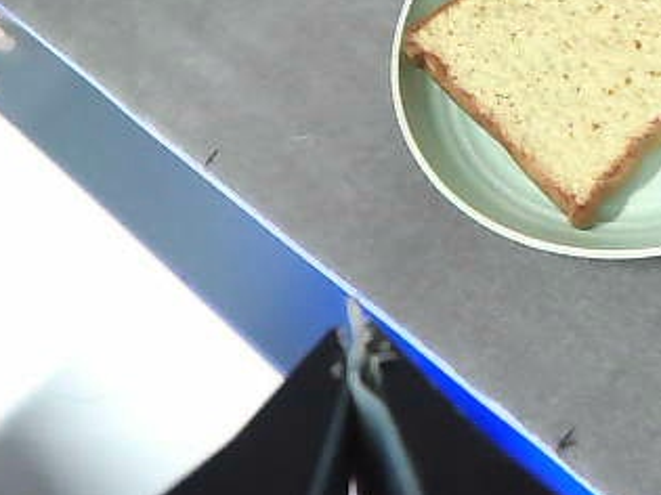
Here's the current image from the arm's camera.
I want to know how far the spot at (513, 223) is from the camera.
approx. 37.9cm

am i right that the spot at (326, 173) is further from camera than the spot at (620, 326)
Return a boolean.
true

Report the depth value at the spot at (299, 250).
approx. 42.9cm

